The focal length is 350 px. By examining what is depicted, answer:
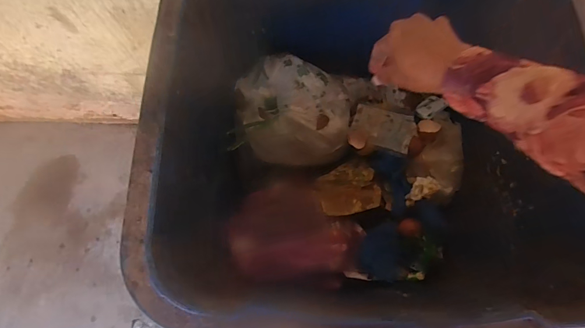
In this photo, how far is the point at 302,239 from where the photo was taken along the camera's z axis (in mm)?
592

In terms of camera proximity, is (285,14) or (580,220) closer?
(580,220)

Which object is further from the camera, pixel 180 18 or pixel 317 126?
pixel 317 126

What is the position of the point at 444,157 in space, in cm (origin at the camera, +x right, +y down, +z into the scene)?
(30.3, -1.3, 69.5)

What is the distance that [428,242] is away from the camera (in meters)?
0.70

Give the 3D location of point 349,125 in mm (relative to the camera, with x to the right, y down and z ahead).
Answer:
(128, -86, 779)

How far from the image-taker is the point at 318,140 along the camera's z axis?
0.74 m

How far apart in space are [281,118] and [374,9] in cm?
27.7

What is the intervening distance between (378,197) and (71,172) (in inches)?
48.07

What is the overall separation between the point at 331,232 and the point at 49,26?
2.903 feet

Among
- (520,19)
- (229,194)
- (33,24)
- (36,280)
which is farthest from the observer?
(36,280)

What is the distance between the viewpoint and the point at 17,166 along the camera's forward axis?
55.20 inches

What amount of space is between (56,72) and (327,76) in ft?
2.90

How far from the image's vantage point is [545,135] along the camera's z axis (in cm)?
28.9

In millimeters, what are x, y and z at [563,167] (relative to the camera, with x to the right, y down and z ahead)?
(233, 3, 302)

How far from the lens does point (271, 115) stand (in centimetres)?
73.0

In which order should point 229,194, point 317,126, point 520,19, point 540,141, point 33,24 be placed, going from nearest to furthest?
point 540,141 → point 520,19 → point 229,194 → point 317,126 → point 33,24

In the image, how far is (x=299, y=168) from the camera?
90.1cm

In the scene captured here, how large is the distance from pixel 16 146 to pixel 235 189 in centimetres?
126.7

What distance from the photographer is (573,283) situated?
0.40 m

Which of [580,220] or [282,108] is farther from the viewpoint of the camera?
[282,108]

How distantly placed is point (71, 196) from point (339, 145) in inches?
44.64

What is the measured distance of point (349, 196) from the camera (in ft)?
2.42
